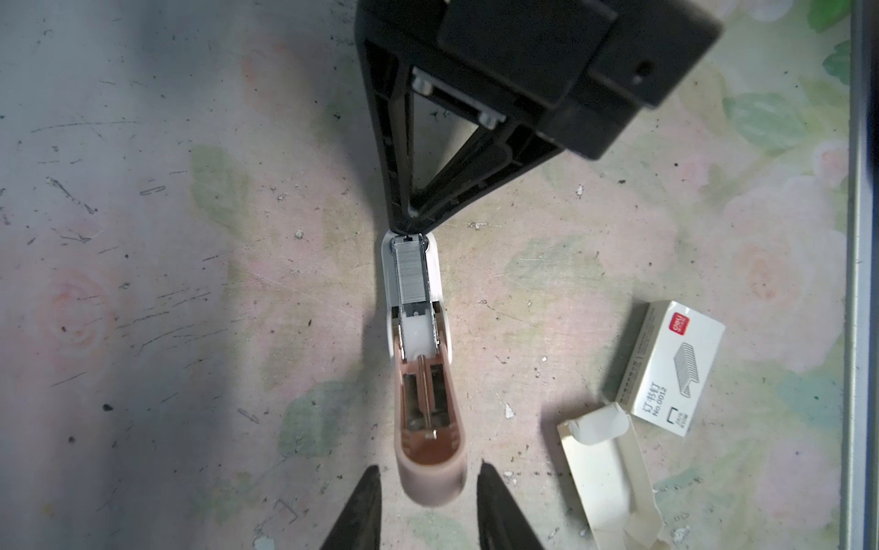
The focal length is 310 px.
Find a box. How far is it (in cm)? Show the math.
Position in the image: (679, 338)
Edge pixels: (649, 421), (690, 308)
Size in pixels = √((690 - 649)² + (421 - 308)²) = 120 px
Real size ≈ 5.4 cm
Depth = focal length × real size / size in pixels = 310 × 5.4 / 120 = 13.9 cm
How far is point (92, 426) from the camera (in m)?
0.150
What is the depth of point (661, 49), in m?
0.056
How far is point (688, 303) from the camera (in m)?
0.162
